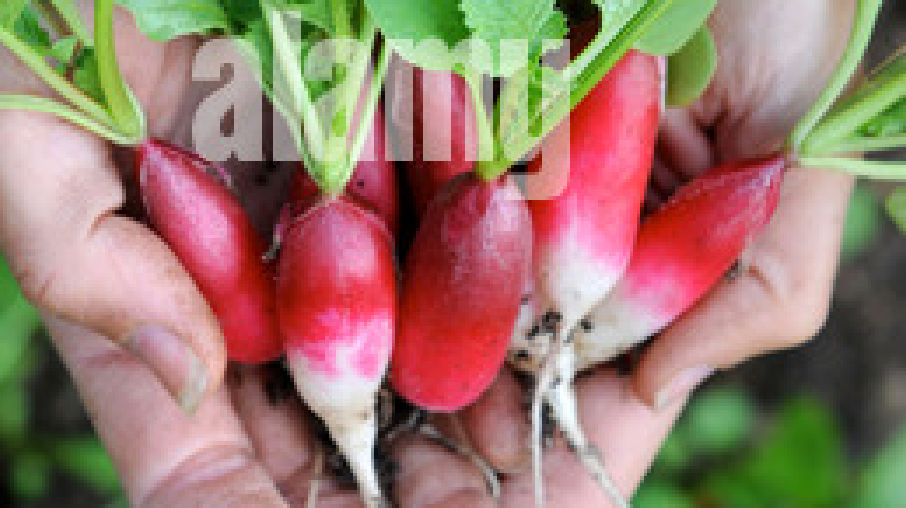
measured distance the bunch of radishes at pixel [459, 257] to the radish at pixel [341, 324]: 23 mm
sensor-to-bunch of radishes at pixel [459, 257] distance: 397 mm
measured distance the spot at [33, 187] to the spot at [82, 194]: 8 mm
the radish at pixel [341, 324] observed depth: 399 mm
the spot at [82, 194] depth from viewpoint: 402 mm
